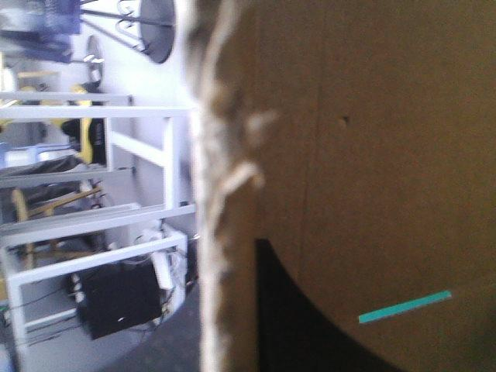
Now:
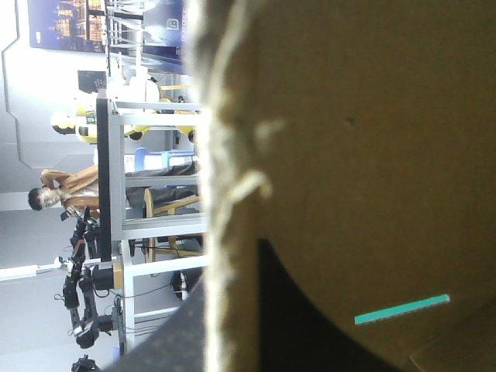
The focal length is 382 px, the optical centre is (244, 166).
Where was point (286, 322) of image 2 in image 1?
on the gripper
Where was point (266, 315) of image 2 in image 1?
on the gripper
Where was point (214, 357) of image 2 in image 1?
on the gripper
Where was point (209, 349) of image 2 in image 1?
on the gripper
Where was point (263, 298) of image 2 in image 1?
on the gripper
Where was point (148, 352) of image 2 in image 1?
on the gripper
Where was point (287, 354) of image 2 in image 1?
on the gripper
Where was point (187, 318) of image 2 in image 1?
on the gripper
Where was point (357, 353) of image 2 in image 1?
on the gripper
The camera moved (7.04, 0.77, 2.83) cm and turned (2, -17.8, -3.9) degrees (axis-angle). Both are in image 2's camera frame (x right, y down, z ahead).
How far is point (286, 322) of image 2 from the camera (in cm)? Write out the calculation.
Same point in image 1: it moves with the camera, so can't triangulate
Depth by eye ≈ 7.4 cm
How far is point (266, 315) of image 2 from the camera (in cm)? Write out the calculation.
Same point in image 1: it moves with the camera, so can't triangulate
Depth by eye ≈ 7.7 cm
